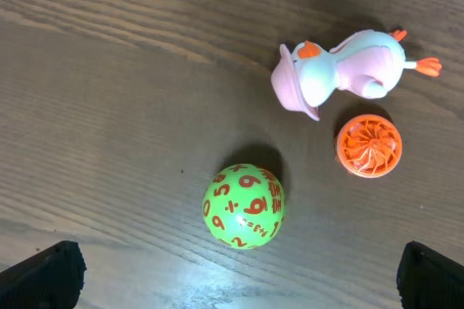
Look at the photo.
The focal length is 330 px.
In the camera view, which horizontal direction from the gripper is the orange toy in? right
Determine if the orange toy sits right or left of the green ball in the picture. right
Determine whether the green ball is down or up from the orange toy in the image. down
